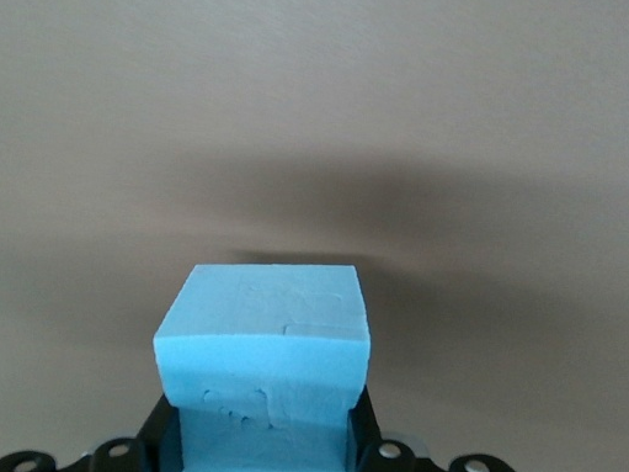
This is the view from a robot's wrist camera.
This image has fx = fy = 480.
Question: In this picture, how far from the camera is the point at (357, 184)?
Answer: 220 mm.

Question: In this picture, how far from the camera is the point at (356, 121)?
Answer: 214 mm.

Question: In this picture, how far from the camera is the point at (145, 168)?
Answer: 226 mm.

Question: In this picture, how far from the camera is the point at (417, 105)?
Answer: 210 mm.

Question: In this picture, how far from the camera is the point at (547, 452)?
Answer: 259 mm.

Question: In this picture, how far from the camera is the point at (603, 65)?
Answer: 200 mm.

